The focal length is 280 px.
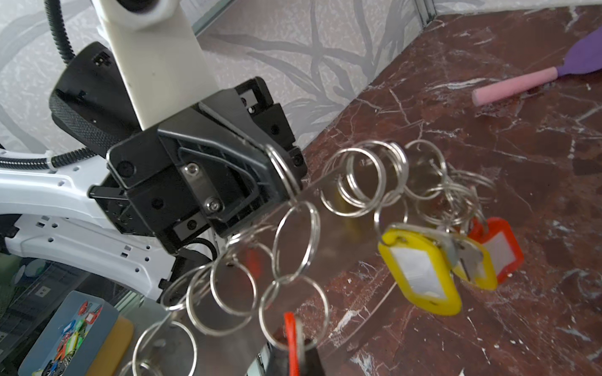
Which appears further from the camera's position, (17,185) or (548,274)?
(548,274)

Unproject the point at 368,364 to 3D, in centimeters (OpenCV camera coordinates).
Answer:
(7.9, 19.7, 34.3)

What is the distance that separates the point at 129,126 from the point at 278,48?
55.4cm

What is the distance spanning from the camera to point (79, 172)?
0.913ft

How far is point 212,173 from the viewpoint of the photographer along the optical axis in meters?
0.142

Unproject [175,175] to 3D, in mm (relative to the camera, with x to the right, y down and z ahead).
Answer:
(-68, -6, 152)

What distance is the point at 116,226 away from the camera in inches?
10.63

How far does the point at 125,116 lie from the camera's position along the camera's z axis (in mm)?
199

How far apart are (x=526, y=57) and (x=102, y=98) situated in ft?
1.962

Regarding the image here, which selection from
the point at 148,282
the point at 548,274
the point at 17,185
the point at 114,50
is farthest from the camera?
the point at 148,282

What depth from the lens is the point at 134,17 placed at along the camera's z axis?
124 millimetres

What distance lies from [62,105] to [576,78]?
59.1cm

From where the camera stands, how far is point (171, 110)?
16.2 centimetres

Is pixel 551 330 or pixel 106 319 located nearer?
pixel 551 330

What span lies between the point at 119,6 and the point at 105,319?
26.05 inches

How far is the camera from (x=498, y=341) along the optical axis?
0.952ft

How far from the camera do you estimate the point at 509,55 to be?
50.7 centimetres
